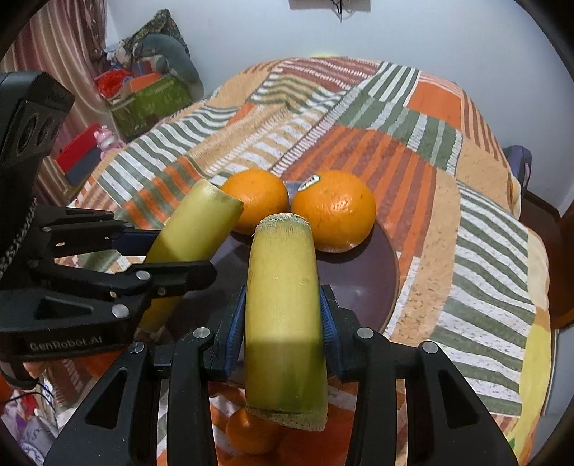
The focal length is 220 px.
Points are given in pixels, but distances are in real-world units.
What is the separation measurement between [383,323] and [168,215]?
255mm

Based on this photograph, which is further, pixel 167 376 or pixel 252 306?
pixel 252 306

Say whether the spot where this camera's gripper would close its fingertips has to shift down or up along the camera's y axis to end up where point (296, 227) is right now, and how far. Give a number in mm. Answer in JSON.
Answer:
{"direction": "up", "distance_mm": 42}

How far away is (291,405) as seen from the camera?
0.065 meters

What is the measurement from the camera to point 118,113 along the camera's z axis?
104.3 cm

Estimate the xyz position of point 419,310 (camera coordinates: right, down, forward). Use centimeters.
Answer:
(10.7, 5.7, 13.9)

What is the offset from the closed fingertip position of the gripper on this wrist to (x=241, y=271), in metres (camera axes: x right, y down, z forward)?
(-0.034, -0.008, 0.054)

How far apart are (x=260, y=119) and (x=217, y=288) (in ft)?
0.929

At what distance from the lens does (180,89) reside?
1.173 meters

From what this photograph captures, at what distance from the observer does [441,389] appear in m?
0.045

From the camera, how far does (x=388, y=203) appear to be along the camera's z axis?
0.204 m

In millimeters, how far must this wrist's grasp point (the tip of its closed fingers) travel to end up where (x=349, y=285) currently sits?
61

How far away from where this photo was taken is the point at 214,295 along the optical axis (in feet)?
0.558

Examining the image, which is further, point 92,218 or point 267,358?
point 92,218

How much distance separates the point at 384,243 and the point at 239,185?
0.427 ft

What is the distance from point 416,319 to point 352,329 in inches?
3.82

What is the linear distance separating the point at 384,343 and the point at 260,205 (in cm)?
13.7

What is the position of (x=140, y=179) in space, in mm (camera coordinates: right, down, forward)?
(-221, -91, 292)

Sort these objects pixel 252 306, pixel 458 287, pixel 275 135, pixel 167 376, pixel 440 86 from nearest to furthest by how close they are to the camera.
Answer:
pixel 167 376
pixel 252 306
pixel 458 287
pixel 275 135
pixel 440 86

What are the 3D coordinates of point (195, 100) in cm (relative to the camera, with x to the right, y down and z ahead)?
(-64.2, -103.6, 135.0)

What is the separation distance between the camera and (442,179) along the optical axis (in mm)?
221

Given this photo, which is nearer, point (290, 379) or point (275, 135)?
point (290, 379)

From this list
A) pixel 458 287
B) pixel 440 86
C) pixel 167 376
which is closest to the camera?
pixel 167 376

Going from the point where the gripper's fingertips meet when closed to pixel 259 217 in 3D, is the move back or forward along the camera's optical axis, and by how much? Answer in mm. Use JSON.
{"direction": "forward", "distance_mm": 49}

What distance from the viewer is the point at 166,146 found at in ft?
1.085

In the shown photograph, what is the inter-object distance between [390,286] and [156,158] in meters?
0.372

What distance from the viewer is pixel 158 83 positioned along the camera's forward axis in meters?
1.015
